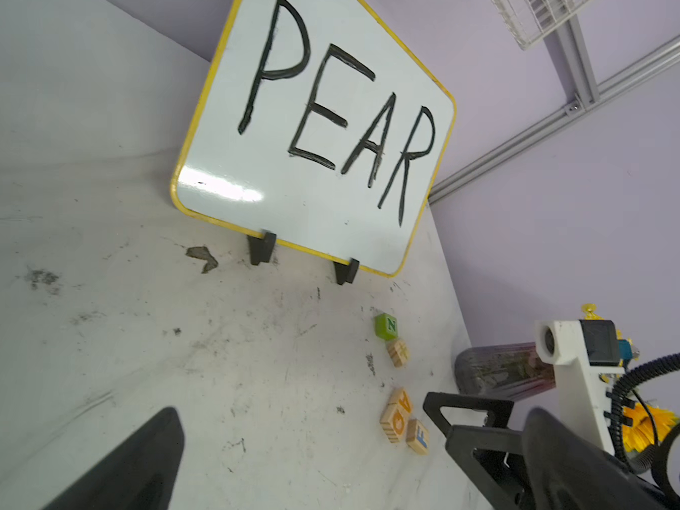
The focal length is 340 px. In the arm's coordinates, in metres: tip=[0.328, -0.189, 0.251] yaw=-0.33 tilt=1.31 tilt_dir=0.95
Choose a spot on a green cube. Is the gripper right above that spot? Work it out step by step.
Green cube: pixel (387, 326)
Going straight down, the gripper lands at: (88, 493)
Gap right in the image ≈ 0.286 m
Gap up in the image ≈ 0.204 m
Image right, in the arm's axes = (cos(yaw), sin(yaw)) = (cos(-0.33), sin(-0.33)) = (0.946, -0.324)
Image up, in the arm's axes = (-sin(yaw), cos(yaw)) = (0.324, 0.946)
Move = gap right * image right + gap up * image up = 0.286 * (0.946, -0.324) + 0.204 * (0.324, 0.946) = (0.337, 0.100) m
New position = tip + move = (0.328, -0.189) + (0.337, 0.100) = (0.665, -0.089) m
Distance to move = sqrt(0.337^2 + 0.100^2) = 0.352 m
Lined up (within 0.02 m)? 0.352 >= 0.02, so no
